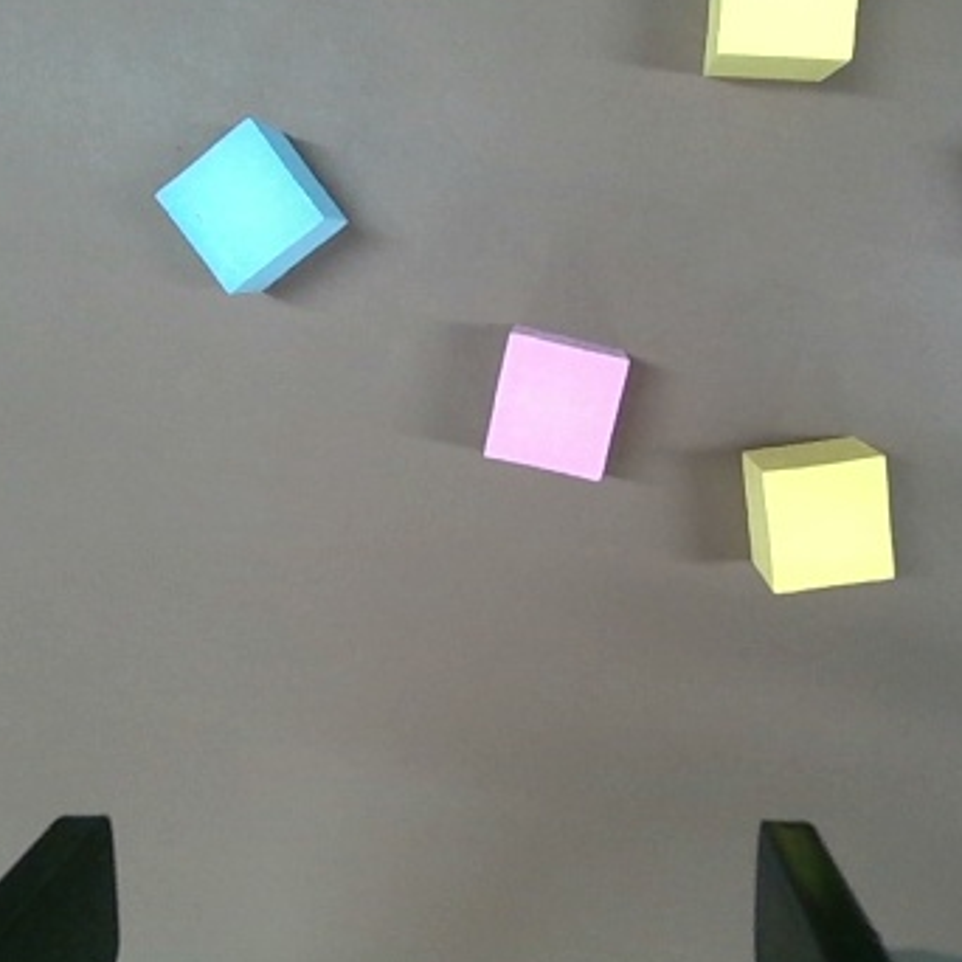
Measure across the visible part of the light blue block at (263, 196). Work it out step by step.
Physical span ≈ 6.7 cm
Opposite edges: (194, 249), (304, 166)
Apparent span = sqrt((304 - 194)^2 + (249 - 166)^2) = 138 px
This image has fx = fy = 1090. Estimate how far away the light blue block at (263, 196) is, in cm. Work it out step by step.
Depth = focal length * physical span / apparent span = 1090 * 6.7 / 138 = 52.9 cm
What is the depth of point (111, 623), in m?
0.632
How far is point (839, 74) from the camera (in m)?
0.552
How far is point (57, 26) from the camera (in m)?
0.569
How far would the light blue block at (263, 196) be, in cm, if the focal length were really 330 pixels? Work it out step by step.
Depth = focal length * physical span / apparent span = 330 * 6.7 / 138 = 16.0 cm
